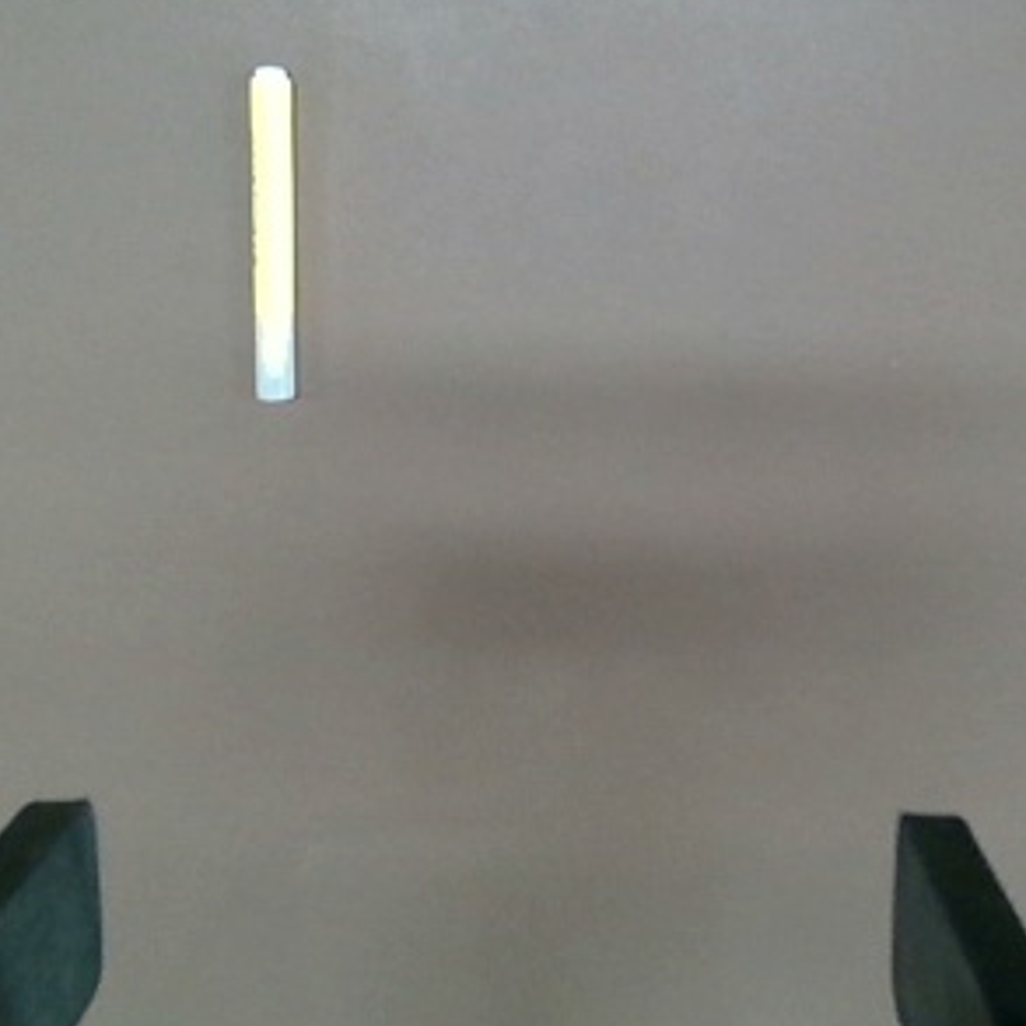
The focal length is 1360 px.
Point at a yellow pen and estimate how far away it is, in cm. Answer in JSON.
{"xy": [267, 232], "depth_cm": 54.3}
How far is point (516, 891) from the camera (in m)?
0.59
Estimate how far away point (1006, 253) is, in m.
0.55
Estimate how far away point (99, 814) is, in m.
0.59
